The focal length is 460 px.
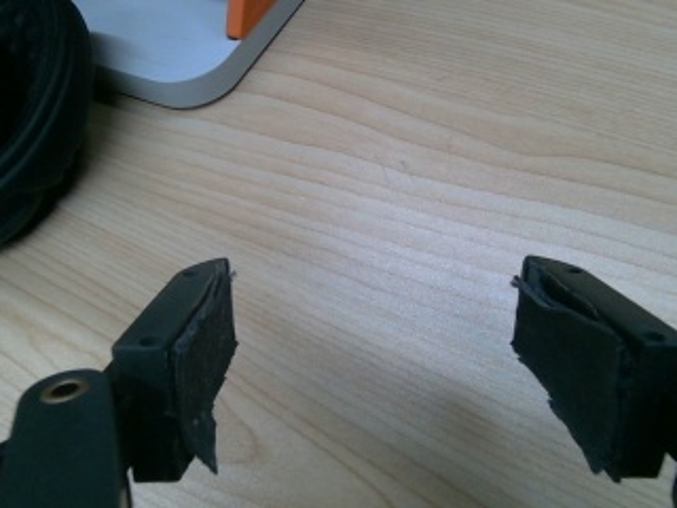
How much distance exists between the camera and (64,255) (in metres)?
0.153

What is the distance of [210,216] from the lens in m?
0.156

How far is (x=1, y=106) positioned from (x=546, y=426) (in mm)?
187

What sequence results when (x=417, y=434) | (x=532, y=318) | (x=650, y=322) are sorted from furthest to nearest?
(x=417, y=434), (x=532, y=318), (x=650, y=322)

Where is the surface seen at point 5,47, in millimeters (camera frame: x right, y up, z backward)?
(-117, 72, -159)

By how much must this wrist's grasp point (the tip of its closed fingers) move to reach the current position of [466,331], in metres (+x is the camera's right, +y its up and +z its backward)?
(0.028, -0.015, -0.018)

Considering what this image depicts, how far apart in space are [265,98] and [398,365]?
11.7cm

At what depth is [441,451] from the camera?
0.380 ft

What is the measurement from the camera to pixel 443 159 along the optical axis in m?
0.161

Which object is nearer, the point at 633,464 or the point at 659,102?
the point at 633,464

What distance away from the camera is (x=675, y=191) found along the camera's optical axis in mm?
148

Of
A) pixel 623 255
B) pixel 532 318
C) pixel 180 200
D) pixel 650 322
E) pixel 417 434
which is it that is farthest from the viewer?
pixel 180 200

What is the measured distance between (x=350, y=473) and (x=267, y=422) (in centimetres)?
2.5

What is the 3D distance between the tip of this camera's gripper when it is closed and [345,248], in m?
0.036

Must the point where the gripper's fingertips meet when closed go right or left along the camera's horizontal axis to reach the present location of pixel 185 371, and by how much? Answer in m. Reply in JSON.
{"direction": "left", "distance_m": 0.031}

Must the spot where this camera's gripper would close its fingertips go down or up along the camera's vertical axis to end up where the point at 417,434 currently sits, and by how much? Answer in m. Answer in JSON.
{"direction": "down", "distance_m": 0.040}

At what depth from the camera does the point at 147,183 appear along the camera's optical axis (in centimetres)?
16.6

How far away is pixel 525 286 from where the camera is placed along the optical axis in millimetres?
93

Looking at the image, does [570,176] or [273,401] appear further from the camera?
[570,176]

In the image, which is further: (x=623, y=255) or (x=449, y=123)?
(x=449, y=123)

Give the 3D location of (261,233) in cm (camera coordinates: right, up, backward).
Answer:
(-2.5, 0.7, -15.2)

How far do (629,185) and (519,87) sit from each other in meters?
0.055

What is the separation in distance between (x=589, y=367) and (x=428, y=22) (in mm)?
172

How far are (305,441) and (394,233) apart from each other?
0.221 ft

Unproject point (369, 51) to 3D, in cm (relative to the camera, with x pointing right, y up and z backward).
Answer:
(1.3, 8.4, -19.2)

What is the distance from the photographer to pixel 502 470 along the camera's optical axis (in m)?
0.113

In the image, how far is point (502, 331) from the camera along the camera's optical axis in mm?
130
